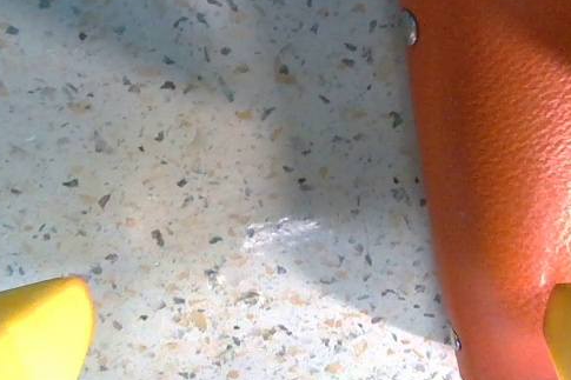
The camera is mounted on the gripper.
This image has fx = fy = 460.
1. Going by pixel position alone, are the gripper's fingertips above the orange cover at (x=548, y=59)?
no
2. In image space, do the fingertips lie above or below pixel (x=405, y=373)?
above
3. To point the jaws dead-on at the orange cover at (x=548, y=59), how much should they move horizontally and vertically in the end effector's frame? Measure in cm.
3.8 centimeters to the right; 5.0 centimeters up
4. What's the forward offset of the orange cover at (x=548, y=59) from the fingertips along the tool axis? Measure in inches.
0.3 inches
